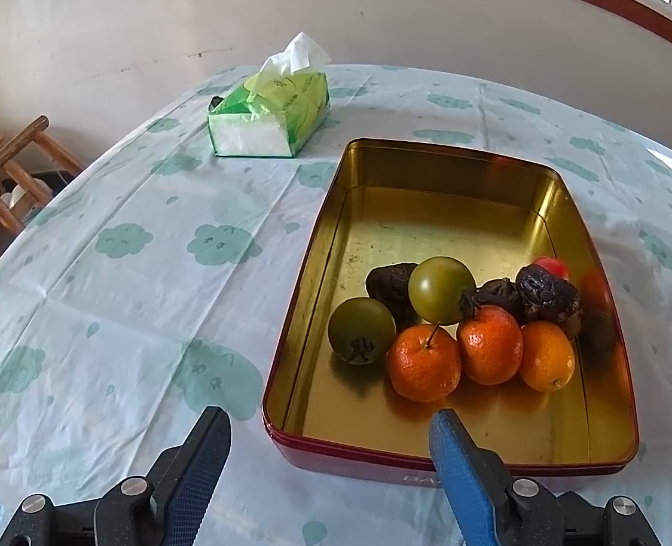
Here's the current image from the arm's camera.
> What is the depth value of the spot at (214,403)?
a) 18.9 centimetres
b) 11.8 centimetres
a
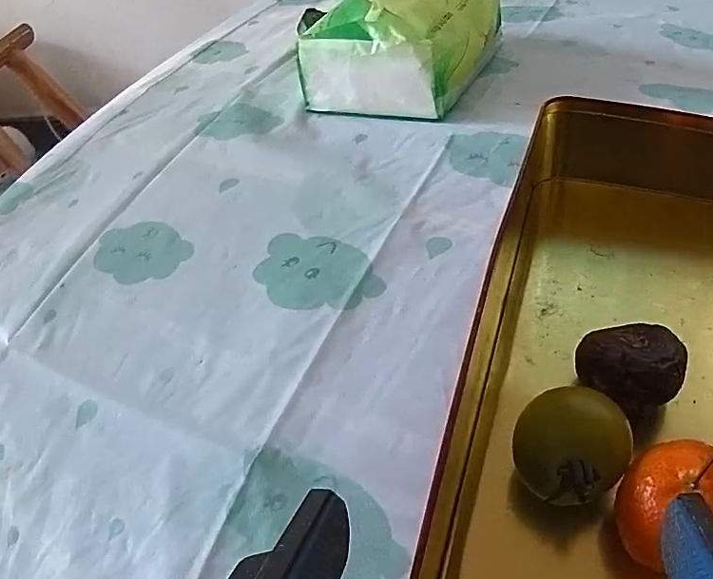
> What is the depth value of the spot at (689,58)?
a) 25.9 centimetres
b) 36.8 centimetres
b
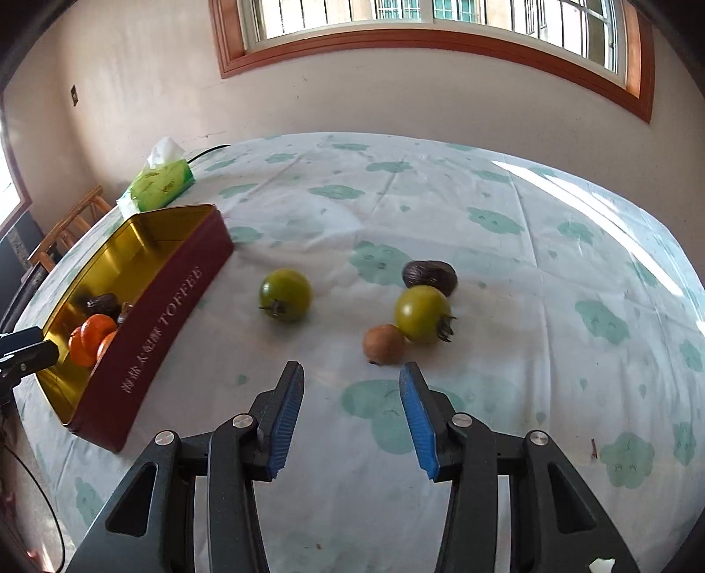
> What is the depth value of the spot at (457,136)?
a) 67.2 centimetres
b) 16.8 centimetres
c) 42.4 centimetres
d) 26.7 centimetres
a
